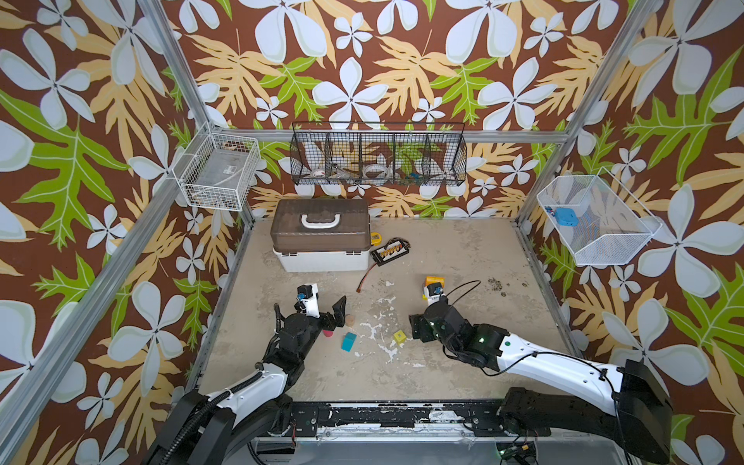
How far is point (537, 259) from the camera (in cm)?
115.7
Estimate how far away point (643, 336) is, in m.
0.70
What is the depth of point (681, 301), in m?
0.60
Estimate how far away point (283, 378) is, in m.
0.60
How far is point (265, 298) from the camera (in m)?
0.99
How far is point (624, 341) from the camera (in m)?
0.75
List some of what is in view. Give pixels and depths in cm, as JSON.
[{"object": "teal triangular block", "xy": [347, 340], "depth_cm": 88.3}, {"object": "yellow green cube block", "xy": [399, 336], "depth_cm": 87.7}, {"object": "brown lid white toolbox", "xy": [324, 235], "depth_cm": 89.0}, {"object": "black charging board", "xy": [396, 247], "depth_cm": 110.9}, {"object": "blue object in basket", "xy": [564, 217], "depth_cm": 87.2}, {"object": "red black cable", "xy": [359, 289], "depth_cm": 101.0}]
